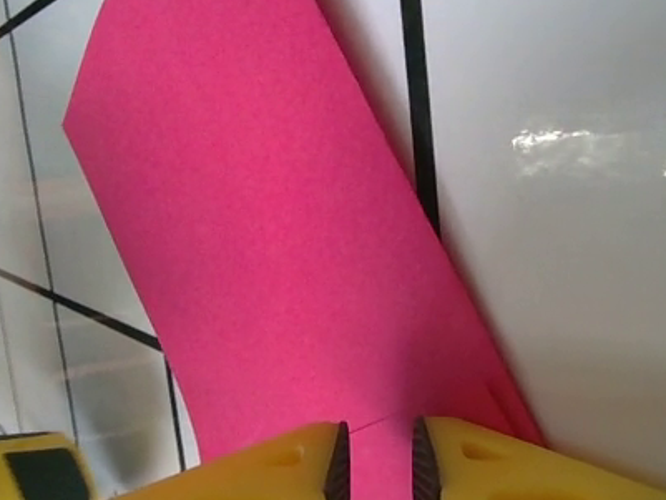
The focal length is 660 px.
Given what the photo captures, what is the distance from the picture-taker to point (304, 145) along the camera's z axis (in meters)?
0.102

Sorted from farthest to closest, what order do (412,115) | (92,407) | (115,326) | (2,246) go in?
(2,246) → (92,407) → (115,326) → (412,115)

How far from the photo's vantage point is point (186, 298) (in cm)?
14.4

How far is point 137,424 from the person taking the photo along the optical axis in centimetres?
20.6

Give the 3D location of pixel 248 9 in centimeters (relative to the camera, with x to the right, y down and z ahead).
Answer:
(-1.4, -3.9, 10.6)

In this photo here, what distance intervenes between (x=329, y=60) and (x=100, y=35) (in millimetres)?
71

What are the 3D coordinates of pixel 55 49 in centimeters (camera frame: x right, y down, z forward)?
(-8.5, -6.2, 20.1)

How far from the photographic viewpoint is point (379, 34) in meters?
0.092

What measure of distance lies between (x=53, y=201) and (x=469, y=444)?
0.193 meters

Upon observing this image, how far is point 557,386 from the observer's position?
81 millimetres

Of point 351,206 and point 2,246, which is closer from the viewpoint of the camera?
point 351,206

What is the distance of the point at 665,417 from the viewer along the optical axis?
7.0 centimetres

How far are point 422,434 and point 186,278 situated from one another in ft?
0.238

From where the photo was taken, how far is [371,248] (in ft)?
0.315

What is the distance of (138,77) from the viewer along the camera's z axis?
0.446 feet

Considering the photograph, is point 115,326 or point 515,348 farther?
point 115,326

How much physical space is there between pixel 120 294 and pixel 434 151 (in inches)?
5.29

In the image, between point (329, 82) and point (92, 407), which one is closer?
point (329, 82)

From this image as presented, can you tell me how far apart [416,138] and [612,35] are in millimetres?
31

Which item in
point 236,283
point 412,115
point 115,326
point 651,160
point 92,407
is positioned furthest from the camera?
point 92,407

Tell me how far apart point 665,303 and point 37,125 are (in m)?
0.220

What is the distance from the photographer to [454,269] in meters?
0.087

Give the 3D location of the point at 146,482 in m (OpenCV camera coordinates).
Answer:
(-0.057, 0.071, 0.209)
